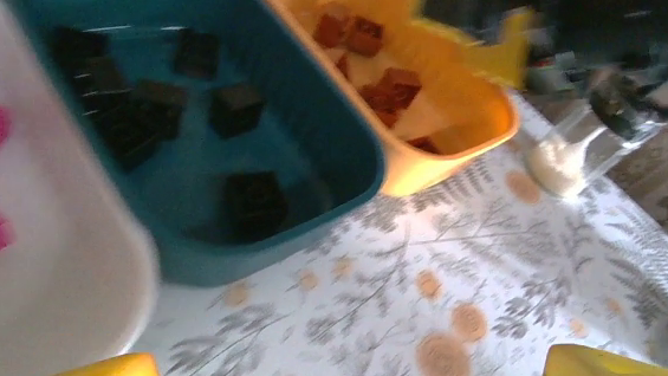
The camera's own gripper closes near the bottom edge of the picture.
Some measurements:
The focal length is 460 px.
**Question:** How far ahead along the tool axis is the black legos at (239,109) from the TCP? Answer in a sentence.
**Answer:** The forward distance from the fingertips along the approach axis to the black legos at (239,109) is 24.3 cm.

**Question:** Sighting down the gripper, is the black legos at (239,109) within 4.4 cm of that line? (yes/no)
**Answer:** no

